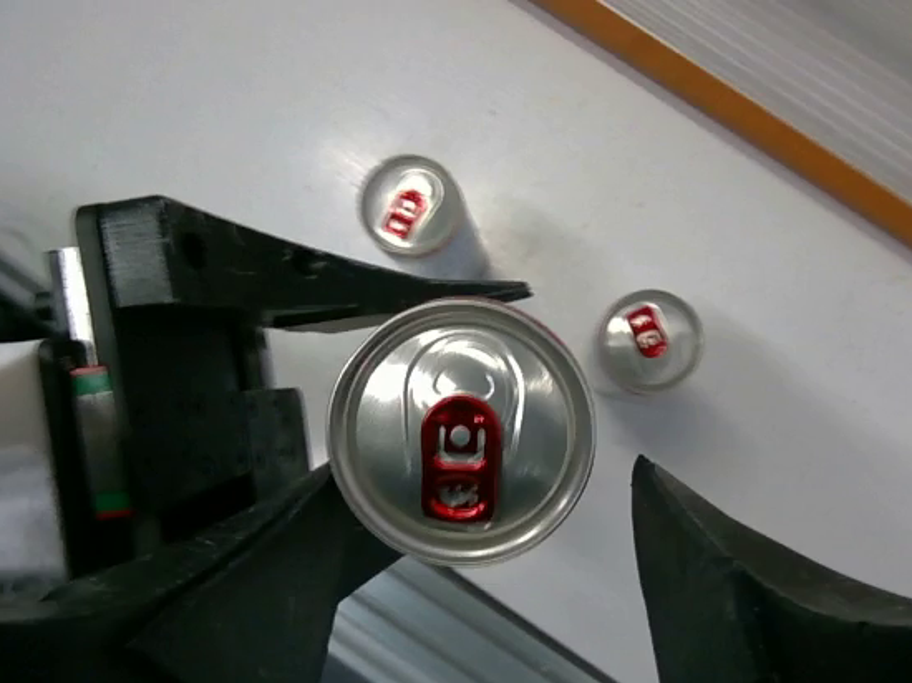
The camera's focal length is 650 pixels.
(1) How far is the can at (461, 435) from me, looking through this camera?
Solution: 12.5 cm
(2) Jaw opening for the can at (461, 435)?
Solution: 5.1 cm
